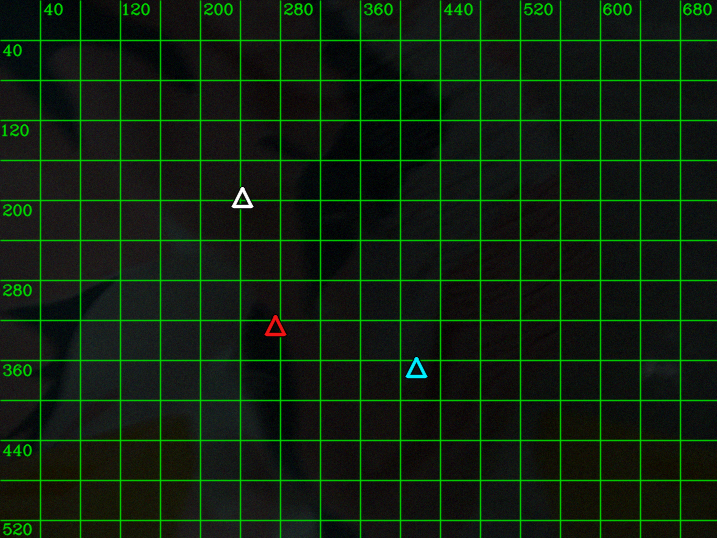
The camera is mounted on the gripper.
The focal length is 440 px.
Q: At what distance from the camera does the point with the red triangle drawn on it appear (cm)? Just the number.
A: 10.1
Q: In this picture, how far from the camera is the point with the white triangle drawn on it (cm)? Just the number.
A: 8.9
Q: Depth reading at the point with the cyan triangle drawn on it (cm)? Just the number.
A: 9.0
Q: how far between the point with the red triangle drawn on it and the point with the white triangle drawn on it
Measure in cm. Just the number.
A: 3.0
